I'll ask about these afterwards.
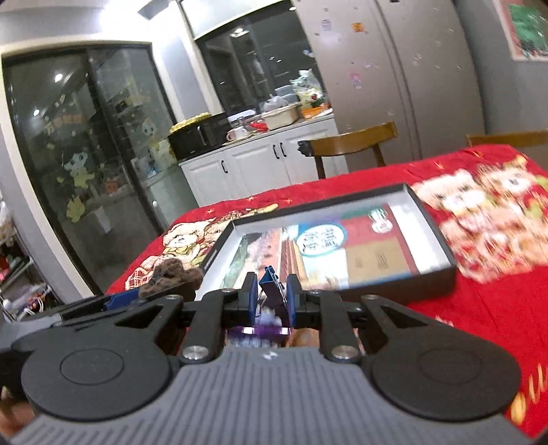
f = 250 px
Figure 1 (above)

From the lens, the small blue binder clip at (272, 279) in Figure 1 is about 5.6 inches away.
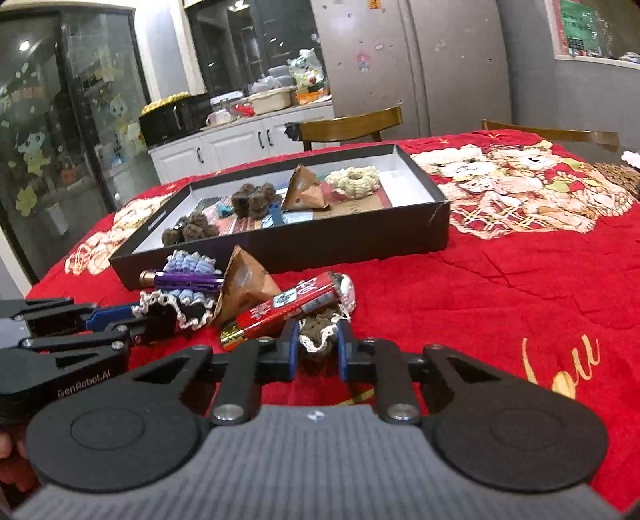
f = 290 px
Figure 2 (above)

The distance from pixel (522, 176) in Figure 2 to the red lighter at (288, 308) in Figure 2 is 13.5 inches.
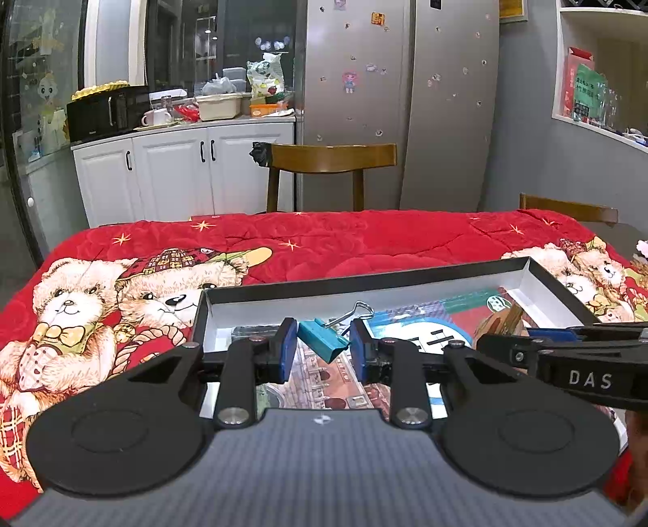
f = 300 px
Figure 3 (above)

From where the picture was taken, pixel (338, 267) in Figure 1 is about 12.0 inches away.
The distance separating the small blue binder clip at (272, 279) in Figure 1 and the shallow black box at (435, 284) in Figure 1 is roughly 6.5 inches.
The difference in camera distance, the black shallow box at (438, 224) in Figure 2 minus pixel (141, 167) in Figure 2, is -66.1 inches.
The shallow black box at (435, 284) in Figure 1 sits 7.8 inches from the camera.
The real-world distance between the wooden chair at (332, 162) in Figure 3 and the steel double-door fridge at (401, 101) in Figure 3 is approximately 19.3 inches.
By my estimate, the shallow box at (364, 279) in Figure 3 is 9.2 inches from the camera.
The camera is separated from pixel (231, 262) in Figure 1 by 15.7 inches.
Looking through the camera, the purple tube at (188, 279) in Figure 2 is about 8.3 inches away.
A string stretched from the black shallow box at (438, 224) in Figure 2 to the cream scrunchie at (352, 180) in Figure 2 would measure 5.2 inches.
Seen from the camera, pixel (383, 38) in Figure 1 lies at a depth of 38.5 inches.
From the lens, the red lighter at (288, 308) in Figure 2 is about 6.5 inches away.
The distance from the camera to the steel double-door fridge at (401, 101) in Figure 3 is 43.7 inches.
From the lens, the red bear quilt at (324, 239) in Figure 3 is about 14.2 inches away.
